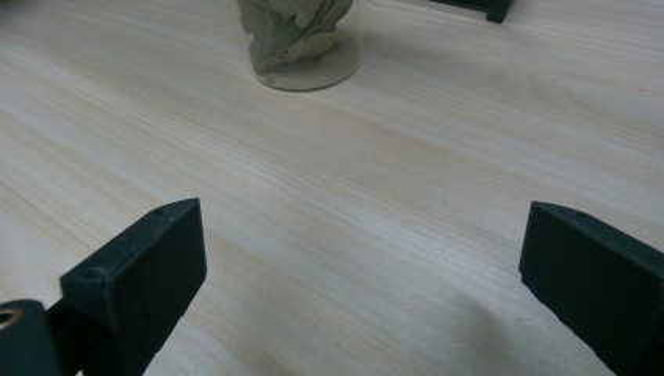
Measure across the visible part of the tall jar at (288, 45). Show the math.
Real size ≈ 6.0 cm
Opposite edges: (245, 45), (362, 45)
Apparent size = 362 − 245 = 117 px
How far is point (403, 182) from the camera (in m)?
0.140
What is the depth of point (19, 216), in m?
0.139
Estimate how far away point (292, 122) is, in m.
0.164
